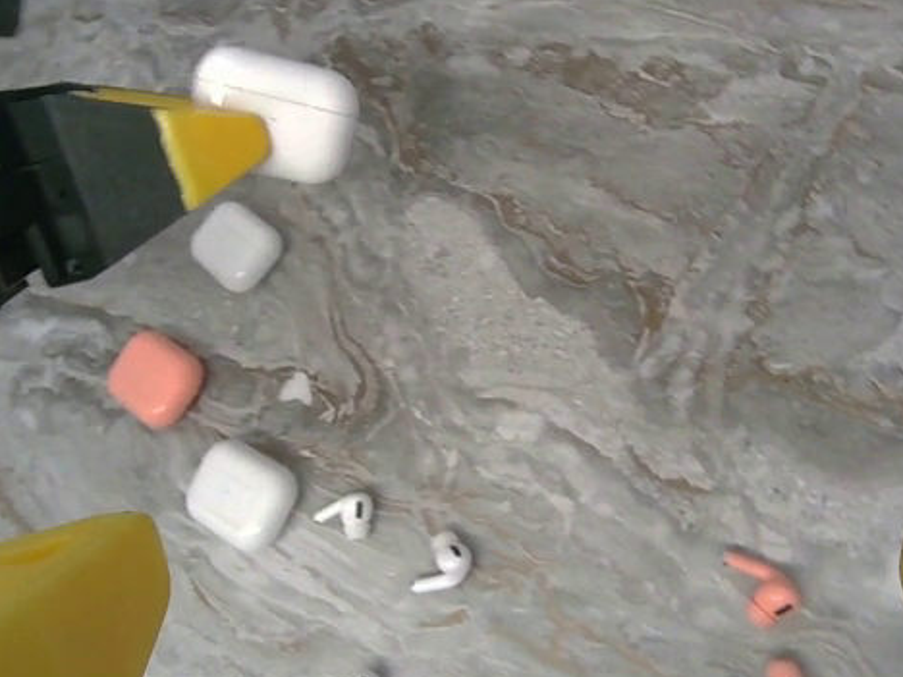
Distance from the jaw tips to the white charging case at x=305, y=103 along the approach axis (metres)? 0.204 metres
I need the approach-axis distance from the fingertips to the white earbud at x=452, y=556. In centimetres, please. 17.7 centimetres
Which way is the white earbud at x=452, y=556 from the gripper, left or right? Left
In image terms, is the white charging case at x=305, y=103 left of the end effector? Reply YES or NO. YES
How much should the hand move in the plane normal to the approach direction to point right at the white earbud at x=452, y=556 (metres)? 0.033 metres to the left and 0.191 metres down
